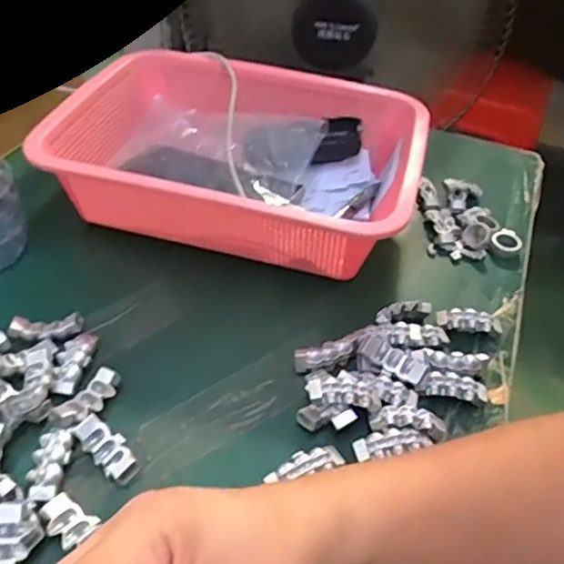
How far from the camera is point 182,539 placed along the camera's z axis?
18.9 centimetres

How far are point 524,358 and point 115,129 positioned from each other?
44.66 inches

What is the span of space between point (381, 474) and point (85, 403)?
8.14 inches

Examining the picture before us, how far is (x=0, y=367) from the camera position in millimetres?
366

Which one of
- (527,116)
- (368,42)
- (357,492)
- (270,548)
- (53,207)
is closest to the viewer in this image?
(270,548)

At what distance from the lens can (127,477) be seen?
33.1cm

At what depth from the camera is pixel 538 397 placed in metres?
1.17

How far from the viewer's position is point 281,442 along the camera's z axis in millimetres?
360

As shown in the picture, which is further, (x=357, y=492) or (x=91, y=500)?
(x=91, y=500)

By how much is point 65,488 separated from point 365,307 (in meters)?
0.25

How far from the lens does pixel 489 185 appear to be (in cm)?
59.0

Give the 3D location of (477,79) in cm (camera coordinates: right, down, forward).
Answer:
(24.1, -25.0, 71.3)

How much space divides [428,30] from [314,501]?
608mm

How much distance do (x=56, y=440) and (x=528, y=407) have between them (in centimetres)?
103.9

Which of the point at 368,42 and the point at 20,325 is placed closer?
the point at 20,325

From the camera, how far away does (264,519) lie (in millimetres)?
209

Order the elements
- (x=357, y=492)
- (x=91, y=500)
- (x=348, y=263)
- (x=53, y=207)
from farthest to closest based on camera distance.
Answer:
(x=53, y=207) > (x=348, y=263) > (x=91, y=500) > (x=357, y=492)

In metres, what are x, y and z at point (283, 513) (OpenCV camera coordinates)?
(0.001, 0.086, 0.214)

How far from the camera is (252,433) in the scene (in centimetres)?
36.6

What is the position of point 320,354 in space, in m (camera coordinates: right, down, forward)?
(0.027, 0.050, 0.397)

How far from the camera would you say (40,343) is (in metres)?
0.39

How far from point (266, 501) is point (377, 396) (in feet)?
0.57

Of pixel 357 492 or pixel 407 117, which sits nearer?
pixel 357 492
